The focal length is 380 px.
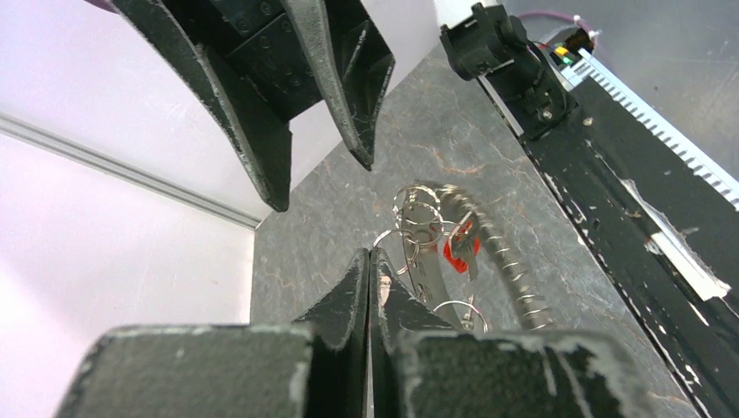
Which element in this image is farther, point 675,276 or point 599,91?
point 599,91

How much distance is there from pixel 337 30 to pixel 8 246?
814mm

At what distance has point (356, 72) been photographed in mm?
183

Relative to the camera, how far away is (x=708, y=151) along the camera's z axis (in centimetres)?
35.0

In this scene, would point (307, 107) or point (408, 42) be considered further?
point (408, 42)

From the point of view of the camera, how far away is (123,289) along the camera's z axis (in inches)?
29.72

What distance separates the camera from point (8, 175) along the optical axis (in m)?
0.729

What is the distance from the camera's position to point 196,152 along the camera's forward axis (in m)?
0.903

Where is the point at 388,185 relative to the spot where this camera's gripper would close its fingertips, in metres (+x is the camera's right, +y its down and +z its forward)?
(0.025, -0.065, 0.543)

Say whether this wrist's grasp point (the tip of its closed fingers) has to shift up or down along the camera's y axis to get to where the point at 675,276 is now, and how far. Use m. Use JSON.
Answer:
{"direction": "down", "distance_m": 0.041}

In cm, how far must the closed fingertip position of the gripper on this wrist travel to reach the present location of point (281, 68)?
12.2

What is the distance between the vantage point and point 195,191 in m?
0.987

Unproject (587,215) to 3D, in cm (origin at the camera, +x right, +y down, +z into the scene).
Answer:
(23.2, 0.6, 40.9)

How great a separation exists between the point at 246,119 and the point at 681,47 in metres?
0.473

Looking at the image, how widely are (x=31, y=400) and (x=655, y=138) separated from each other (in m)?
0.914

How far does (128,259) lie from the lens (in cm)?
79.8

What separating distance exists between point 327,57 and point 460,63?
35.9 cm

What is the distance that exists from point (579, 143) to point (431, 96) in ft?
1.047

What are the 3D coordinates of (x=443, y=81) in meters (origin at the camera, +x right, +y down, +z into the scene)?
(0.125, -0.238, 0.694)

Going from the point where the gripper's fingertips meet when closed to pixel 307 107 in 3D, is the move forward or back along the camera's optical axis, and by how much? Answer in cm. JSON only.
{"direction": "forward", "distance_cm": 7.3}

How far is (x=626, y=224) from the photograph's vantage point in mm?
378

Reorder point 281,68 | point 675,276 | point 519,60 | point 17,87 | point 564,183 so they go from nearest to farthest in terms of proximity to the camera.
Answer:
point 281,68 → point 675,276 → point 564,183 → point 519,60 → point 17,87

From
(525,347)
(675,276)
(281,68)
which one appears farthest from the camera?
(675,276)

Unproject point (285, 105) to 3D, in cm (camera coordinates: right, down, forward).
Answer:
(-5.3, -6.1, 22.1)

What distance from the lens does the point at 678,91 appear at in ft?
1.280

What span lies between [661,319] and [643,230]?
8.5 centimetres
